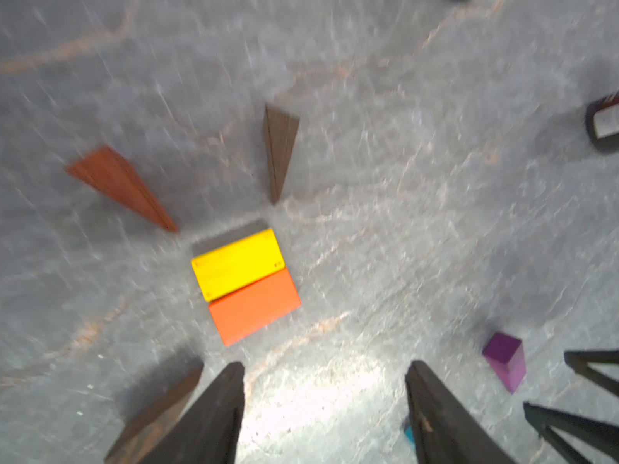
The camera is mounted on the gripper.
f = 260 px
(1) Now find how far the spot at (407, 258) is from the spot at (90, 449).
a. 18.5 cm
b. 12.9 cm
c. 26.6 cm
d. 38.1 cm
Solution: c
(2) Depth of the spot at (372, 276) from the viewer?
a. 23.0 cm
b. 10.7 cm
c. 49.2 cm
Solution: a
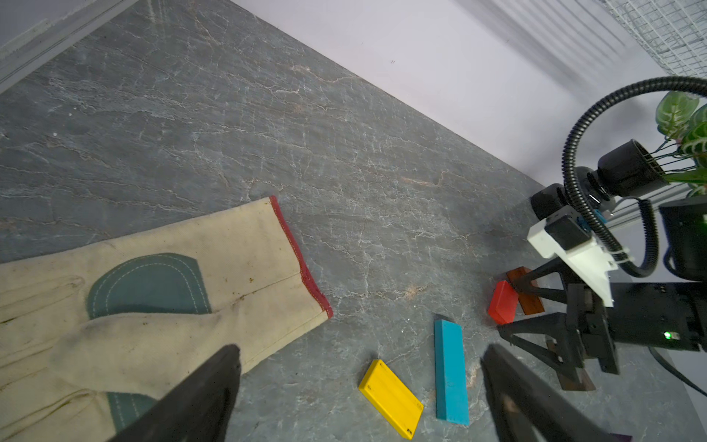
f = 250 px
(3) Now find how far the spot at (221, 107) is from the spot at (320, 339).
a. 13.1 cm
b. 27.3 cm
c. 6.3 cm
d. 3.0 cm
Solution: b
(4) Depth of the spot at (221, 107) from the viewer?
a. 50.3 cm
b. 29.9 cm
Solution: b
